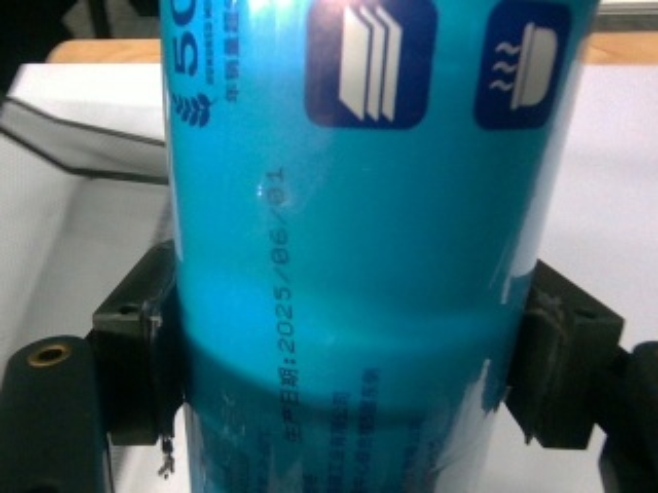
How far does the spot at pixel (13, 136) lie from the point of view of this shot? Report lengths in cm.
34 centimeters
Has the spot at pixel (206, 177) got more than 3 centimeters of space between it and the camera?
yes
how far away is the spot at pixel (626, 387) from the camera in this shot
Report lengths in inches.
3 inches
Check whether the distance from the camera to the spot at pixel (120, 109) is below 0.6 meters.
yes
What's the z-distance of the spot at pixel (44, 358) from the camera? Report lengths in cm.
6 centimeters
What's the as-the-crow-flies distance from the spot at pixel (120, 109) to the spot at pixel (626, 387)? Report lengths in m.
0.45 meters
